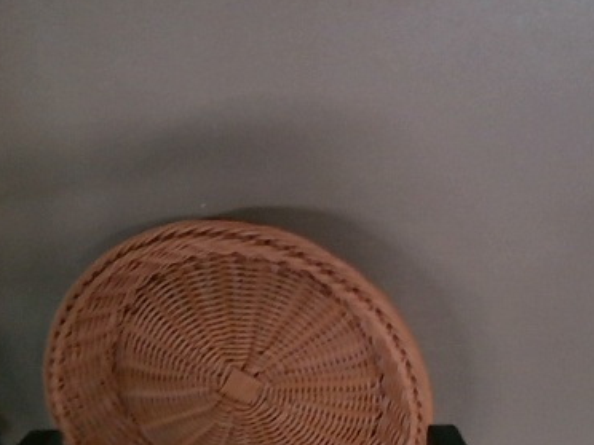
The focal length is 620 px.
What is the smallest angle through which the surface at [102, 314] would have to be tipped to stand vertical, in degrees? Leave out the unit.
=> 29
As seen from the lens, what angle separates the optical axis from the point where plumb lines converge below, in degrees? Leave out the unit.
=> 20
